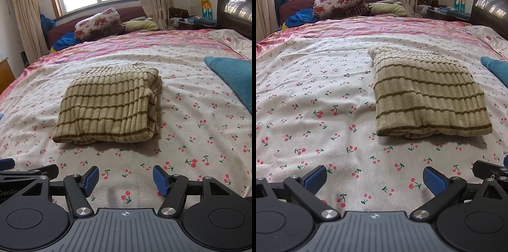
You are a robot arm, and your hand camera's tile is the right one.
1. what is distance of the spot at (461,41) to the camera
(Unit: mm) No need to be exact.
645 mm
2. what is distance of the spot at (256,52) to the camera
(Unit: mm) No need to be exact.
627 mm
3. what is distance of the spot at (474,52) to the camera
(Unit: mm) No need to be exact.
580 mm
4. what is distance of the spot at (335,24) to the camera
(Unit: mm) No need to be exact.
763 mm
5. what is distance of the spot at (466,190) to the camera
(Unit: mm) No need to be exact.
80 mm
